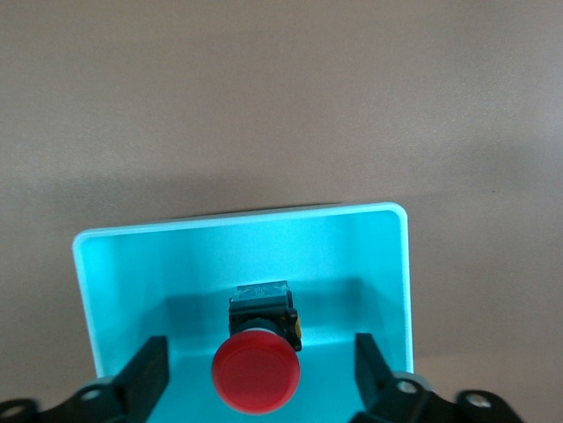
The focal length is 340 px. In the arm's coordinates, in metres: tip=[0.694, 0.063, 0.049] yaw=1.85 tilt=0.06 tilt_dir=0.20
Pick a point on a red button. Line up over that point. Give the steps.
Red button: at (255, 372)
Where the gripper would land: (262, 344)
Offset right in the picture ≈ -0.003 m
Offset up in the picture ≈ -0.005 m
Picture right, in the arm's axes = (cos(yaw), sin(yaw)) = (cos(1.85), sin(1.85)) = (-0.276, 0.961)
Picture up, in the arm's axes = (-sin(yaw), cos(yaw)) = (-0.961, -0.276)
Move = offset right × picture right + offset up × picture up = -0.003 × (-0.276, 0.961) + (-0.005) × (-0.961, -0.276) = (0.006, -0.002) m
New position = tip + move = (0.694, 0.063) + (0.006, -0.002) = (0.700, 0.061) m
Length of the move = √(0.006² + (-0.002)²) = 0.006 m
Lined up to begin with (within 0.02 m)? 0.006 < 0.02, so yes
